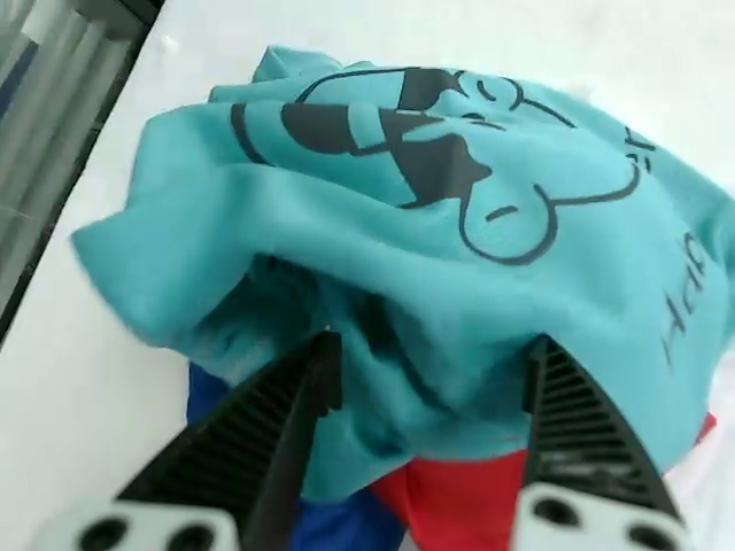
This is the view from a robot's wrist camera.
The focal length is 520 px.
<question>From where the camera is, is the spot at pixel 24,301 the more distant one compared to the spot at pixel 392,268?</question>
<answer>yes</answer>
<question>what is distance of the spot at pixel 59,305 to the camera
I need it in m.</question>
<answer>0.327</answer>
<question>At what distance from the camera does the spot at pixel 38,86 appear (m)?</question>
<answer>0.366</answer>
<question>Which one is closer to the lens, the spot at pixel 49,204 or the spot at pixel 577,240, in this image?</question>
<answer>spot at pixel 577,240</answer>
